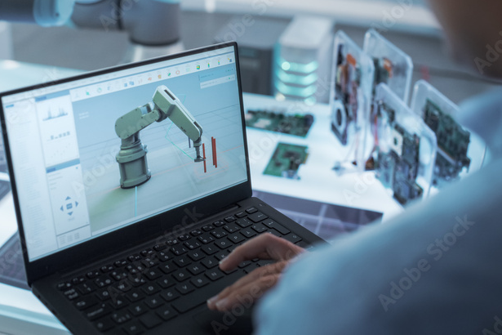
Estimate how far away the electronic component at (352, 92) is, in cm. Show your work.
Endpoints: (351, 39), (346, 162)
Real size ~ 30.4 cm
Size in the image = sqrt((351 - 346)**2 + (162 - 39)**2) = 123 px
Focal length ~ 590 px
Depth = focal length * real size / size in the image = 590 * 30.4 / 123 = 145.8 cm
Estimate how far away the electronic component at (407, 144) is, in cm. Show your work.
Endpoints: (401, 99), (400, 204)
Real size ~ 22.0 cm
Size in the image = sqrt((401 - 400)**2 + (204 - 99)**2) = 105 px
Depth = focal length * real size / size in the image = 590 * 22.0 / 105 = 123.6 cm
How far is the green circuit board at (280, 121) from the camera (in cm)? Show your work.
Endpoints: (246, 120), (311, 126)
Real size ~ 18.0 cm
Size in the image = sqrt((311 - 246)**2 + (126 - 120)**2) = 65 px
Depth = focal length * real size / size in the image = 590 * 18.0 / 65 = 163.4 cm
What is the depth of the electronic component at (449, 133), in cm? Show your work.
Endpoints: (422, 79), (451, 182)
Real size ~ 20.9 cm
Size in the image = sqrt((451 - 422)**2 + (182 - 79)**2) = 107 px
Depth = focal length * real size / size in the image = 590 * 20.9 / 107 = 115.2 cm
